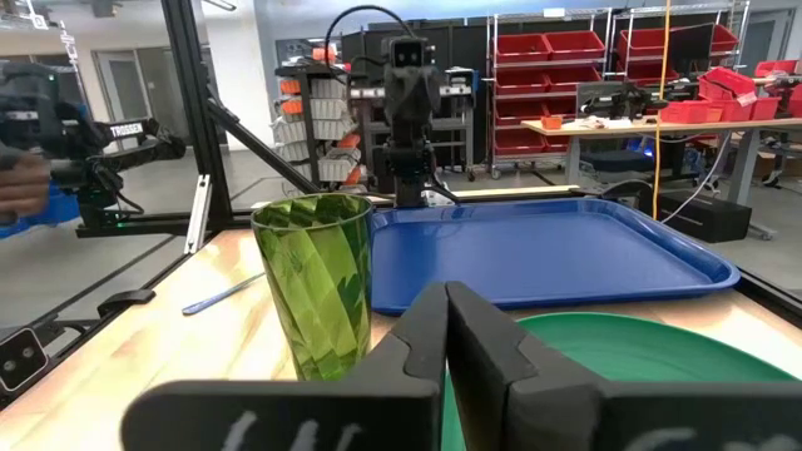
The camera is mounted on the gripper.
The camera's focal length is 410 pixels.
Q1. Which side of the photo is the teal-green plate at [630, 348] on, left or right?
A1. right

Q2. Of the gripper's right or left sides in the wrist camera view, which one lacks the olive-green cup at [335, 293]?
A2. right

